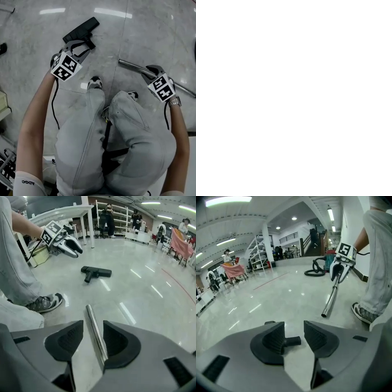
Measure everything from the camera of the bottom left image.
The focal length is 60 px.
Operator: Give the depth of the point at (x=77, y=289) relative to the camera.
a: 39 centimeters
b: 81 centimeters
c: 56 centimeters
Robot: a
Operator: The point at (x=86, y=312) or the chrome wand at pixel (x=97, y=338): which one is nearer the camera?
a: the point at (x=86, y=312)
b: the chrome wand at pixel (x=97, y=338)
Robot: b
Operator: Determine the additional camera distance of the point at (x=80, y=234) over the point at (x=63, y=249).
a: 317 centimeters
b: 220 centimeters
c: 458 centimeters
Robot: b
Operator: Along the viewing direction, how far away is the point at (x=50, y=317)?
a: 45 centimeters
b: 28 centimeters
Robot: b
